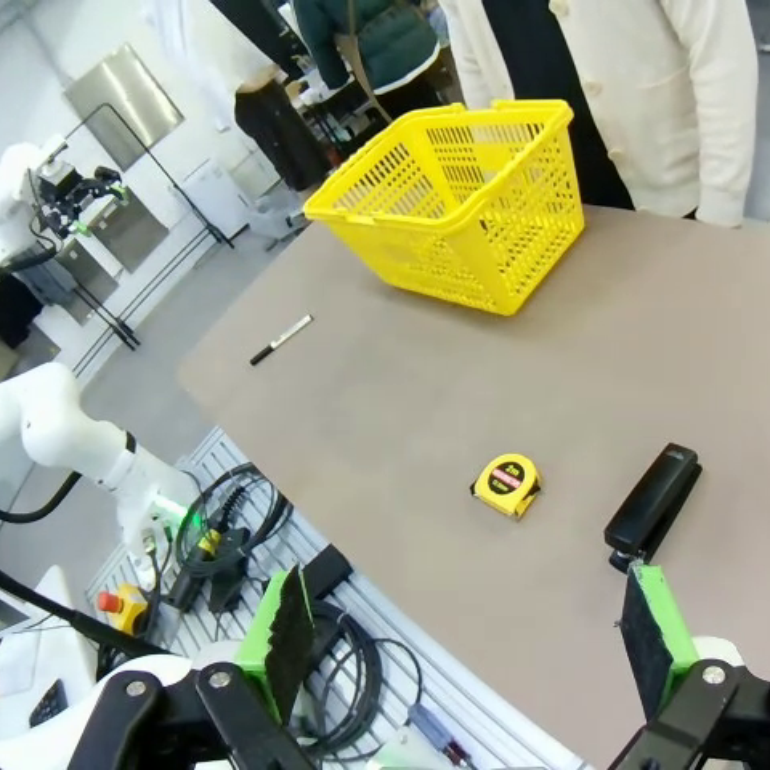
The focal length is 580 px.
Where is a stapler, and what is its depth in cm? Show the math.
Position in the image: (653, 499)
Endpoints: (613, 567), (686, 448)
Span in the image = √((686 − 613)² + (567 − 448)²) = 140 px
Actual span ≈ 12.2 cm
Distance = focal length × actual span / span in the image = 580 × 12.2 / 140 = 50.5 cm
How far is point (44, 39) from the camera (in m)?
2.782
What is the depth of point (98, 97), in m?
3.230
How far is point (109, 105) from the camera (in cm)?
331.7
